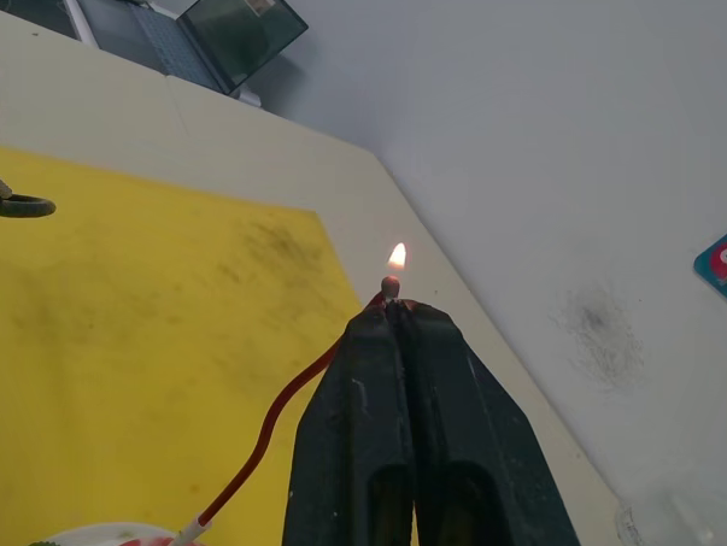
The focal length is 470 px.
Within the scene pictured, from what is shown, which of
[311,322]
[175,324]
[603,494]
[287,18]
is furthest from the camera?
[287,18]

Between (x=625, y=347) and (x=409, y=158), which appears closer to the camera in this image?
(x=625, y=347)

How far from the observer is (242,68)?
1012mm

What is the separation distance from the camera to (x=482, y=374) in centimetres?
7.3

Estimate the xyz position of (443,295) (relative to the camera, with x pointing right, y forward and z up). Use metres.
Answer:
(0.103, 0.620, -0.030)

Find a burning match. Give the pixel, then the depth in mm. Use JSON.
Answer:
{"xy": [391, 286], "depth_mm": 105}

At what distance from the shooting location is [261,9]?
1036 mm

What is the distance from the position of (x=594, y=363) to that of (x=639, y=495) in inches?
5.78

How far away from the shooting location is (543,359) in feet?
2.006

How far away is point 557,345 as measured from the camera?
60.2 centimetres

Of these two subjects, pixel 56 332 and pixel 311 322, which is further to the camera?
pixel 311 322

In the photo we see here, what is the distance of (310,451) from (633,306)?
588 mm

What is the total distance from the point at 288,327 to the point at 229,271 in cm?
6.6

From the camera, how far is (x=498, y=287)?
667 mm

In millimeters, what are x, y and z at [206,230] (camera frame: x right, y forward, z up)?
(-134, 397, 36)

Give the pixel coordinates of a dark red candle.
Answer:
[279, 404]

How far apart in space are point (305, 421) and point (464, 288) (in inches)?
24.88

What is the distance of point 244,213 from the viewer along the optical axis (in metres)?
0.448

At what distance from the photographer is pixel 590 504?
0.494 m
